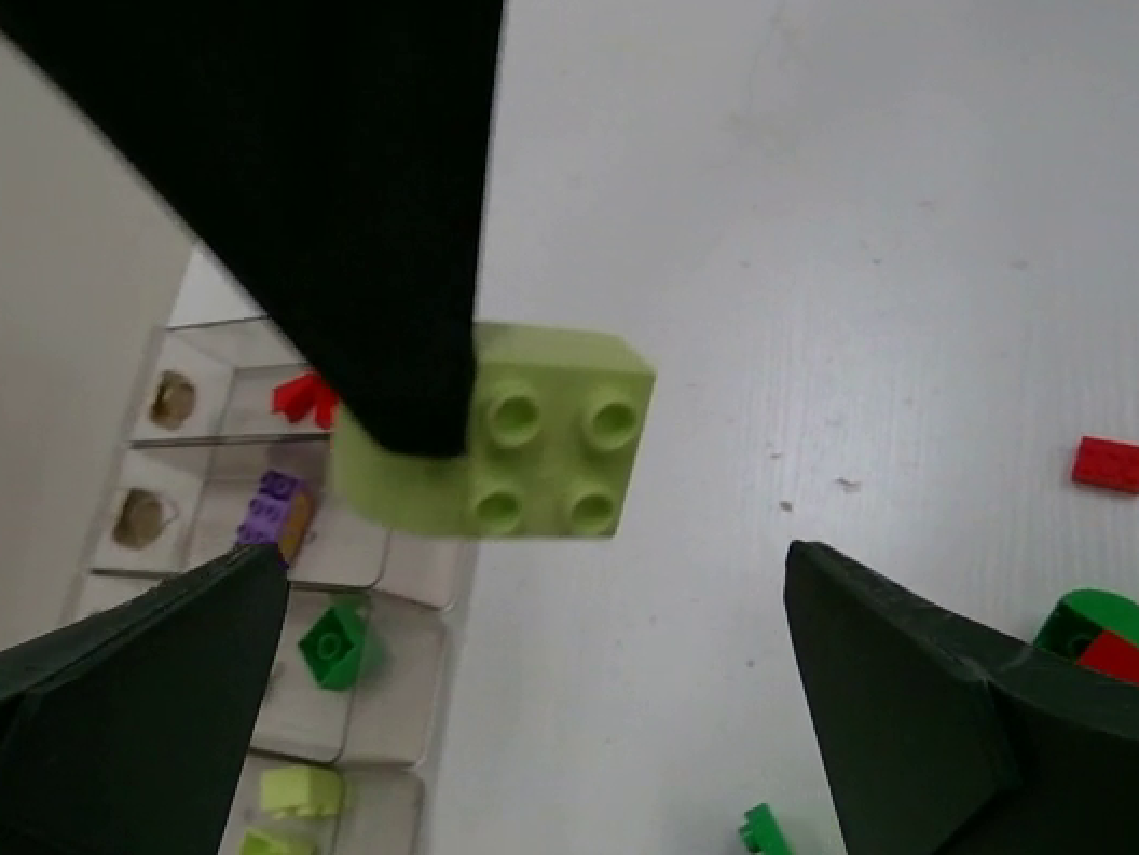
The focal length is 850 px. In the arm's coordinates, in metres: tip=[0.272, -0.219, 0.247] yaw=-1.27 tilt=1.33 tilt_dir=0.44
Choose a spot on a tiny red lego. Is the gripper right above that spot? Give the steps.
Tiny red lego: at (1112, 467)
Going straight down, the gripper lands at: (526, 561)
Error right in the image ≈ 0.117 m
Error up in the image ≈ 0.079 m
Image right, in the arm's axes = (cos(yaw), sin(yaw)) = (cos(-1.27), sin(-1.27)) = (0.296, -0.955)
Image up, in the arm's axes = (-sin(yaw), cos(yaw)) = (0.955, 0.296)
Move = error right × image right + error up × image up = 0.117 × (0.296, -0.955) + 0.079 × (0.955, 0.296) = (0.110, -0.088) m
Target = tip + move = (0.272, -0.219) + (0.110, -0.088) = (0.382, -0.307) m
Distance to move = √(0.110² + (-0.088)²) = 0.141 m
Lined up (within 0.02 m)? 0.141 ≥ 0.02, so no
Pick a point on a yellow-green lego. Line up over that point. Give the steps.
Yellow-green lego: at (561, 394)
Going straight down, the gripper lands at: (526, 561)
Error right in the image ≈ 0.020 m
Error up in the image ≈ 0.017 m
Image right, in the arm's axes = (cos(yaw), sin(yaw)) = (cos(-1.27), sin(-1.27)) = (0.296, -0.955)
Image up, in the arm's axes = (-sin(yaw), cos(yaw)) = (0.955, 0.296)
Move = error right × image right + error up × image up = 0.020 × (0.296, -0.955) + 0.017 × (0.955, 0.296) = (0.022, -0.014) m
Target = tip + move = (0.272, -0.219) + (0.022, -0.014) = (0.294, -0.233) m
Distance to move = √(0.022² + (-0.014)²) = 0.026 m
Lined up to begin with (within 0.02 m)? 0.026 ≥ 0.02, so no
